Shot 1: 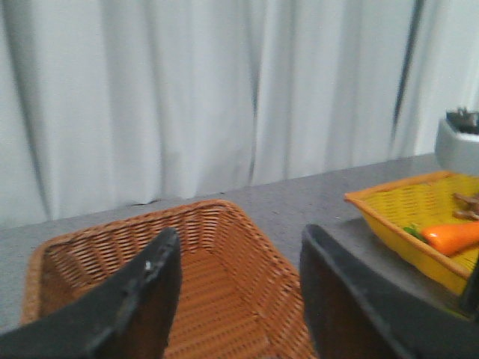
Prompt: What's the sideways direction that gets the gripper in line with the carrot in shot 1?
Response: Right

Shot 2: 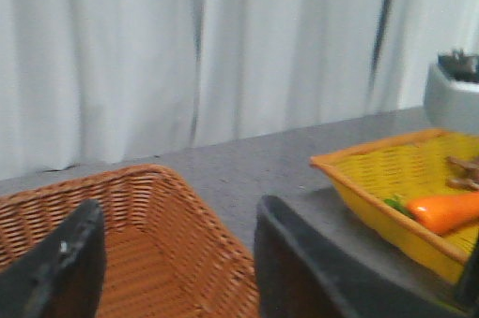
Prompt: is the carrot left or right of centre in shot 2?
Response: Right

